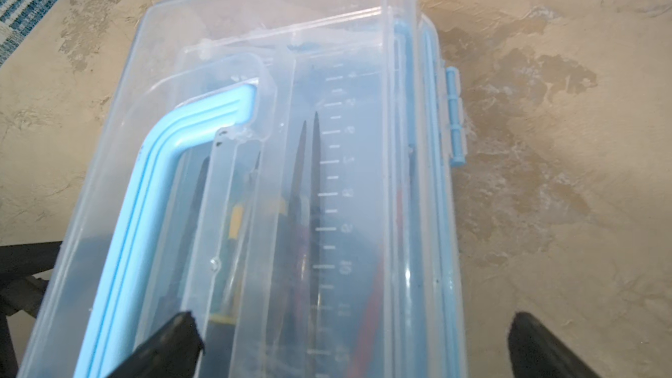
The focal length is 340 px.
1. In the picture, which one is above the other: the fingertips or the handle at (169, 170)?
The handle at (169, 170) appears above the fingertips in the picture.
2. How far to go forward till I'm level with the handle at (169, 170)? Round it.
The handle at (169, 170) is 6 cm ahead.
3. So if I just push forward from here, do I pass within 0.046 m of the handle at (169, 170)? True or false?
false
